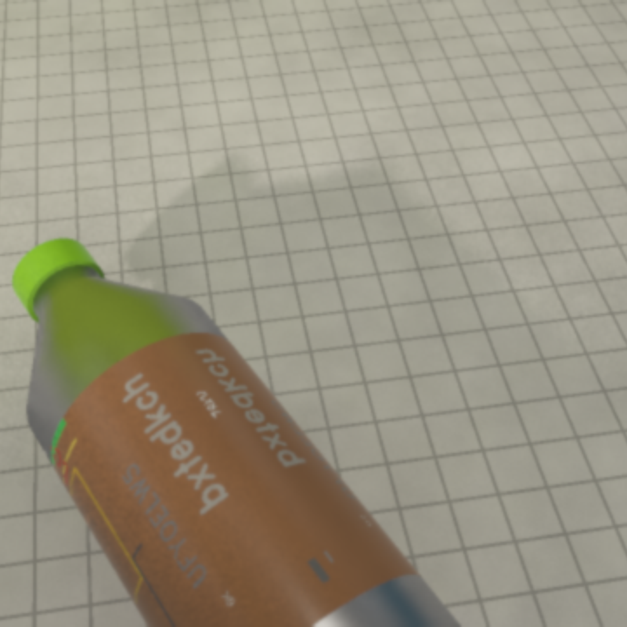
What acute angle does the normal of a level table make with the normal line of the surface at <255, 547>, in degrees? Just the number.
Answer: 10
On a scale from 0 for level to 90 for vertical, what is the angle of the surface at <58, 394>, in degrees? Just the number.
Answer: 47
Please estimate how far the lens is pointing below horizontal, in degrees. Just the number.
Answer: 51
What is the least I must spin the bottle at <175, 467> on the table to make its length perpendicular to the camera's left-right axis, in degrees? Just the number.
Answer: 39
